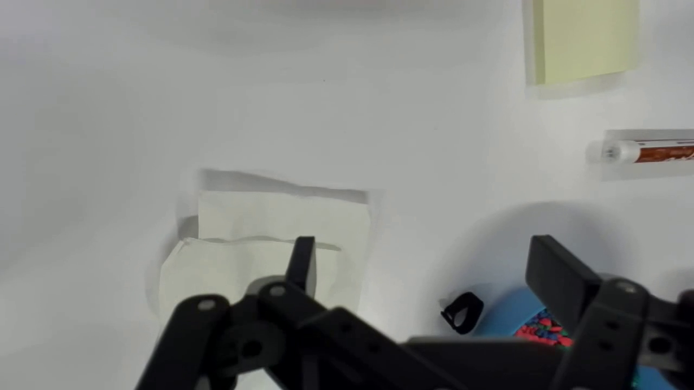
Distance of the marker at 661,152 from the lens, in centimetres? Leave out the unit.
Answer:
31.4
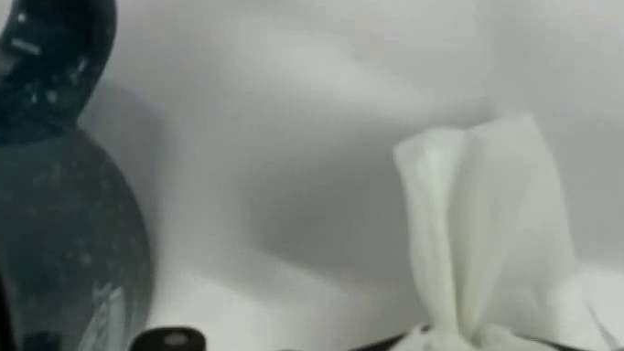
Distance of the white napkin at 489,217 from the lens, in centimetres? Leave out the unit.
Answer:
14.1
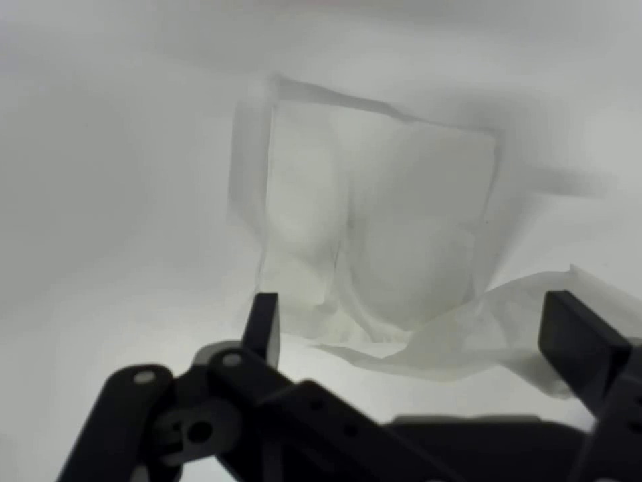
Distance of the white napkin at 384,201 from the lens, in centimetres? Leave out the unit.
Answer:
25.6
